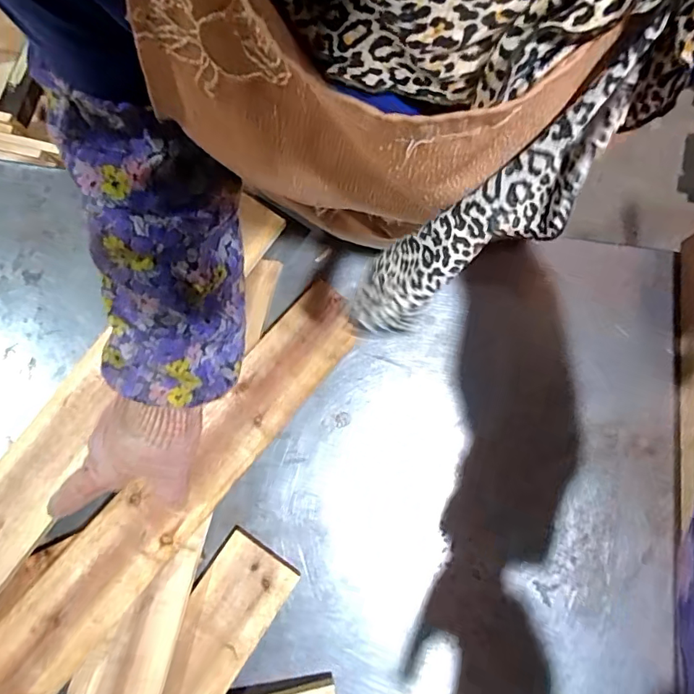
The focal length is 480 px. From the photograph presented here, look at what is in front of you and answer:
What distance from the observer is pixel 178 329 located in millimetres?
388

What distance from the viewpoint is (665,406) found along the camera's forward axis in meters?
0.54

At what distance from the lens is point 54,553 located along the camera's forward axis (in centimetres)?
49.0

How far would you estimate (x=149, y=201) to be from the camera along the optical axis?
1.127 feet

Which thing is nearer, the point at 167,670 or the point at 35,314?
the point at 167,670

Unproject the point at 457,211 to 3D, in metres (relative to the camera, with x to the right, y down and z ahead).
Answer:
(0.051, -0.063, 0.216)

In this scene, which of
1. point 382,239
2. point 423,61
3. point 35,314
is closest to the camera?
point 423,61

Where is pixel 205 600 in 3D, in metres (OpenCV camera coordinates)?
(-0.135, 0.242, 0.486)

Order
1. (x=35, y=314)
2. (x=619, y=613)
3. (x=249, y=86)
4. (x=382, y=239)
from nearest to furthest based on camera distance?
(x=249, y=86) → (x=382, y=239) → (x=619, y=613) → (x=35, y=314)

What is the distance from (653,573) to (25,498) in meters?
0.63

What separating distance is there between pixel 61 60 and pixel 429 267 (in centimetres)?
22.7

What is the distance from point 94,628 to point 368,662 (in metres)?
0.26

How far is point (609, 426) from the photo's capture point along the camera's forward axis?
21.16 inches

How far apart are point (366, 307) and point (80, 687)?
0.44 meters

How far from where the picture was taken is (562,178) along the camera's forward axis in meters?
0.21

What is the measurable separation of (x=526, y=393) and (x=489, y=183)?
0.39 metres

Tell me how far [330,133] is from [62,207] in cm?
48.2

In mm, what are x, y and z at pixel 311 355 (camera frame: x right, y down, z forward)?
(-36, 7, 511)

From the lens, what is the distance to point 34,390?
53.9cm

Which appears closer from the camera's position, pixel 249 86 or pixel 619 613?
pixel 249 86

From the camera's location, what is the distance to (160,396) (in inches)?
15.32

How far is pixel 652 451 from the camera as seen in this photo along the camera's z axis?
0.53 m

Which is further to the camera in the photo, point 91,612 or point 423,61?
point 91,612
